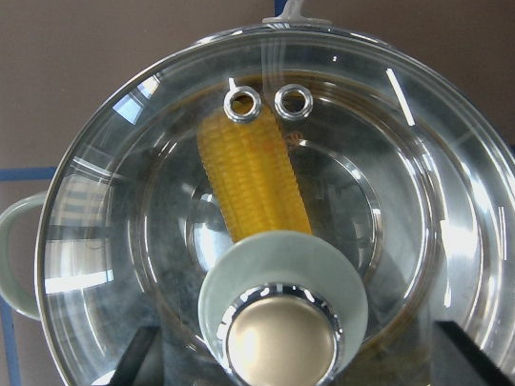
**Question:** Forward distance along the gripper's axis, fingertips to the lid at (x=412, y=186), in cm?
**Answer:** Estimated 12.2 centimeters.

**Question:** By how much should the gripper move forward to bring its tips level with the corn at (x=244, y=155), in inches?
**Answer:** About 3.5 inches, forward only.

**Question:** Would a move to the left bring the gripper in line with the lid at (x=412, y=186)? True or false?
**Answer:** false

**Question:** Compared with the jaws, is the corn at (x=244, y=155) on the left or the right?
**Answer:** From what I can see, left.

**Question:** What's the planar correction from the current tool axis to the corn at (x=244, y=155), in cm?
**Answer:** It's 2.1 centimeters to the left and 5.9 centimeters up.

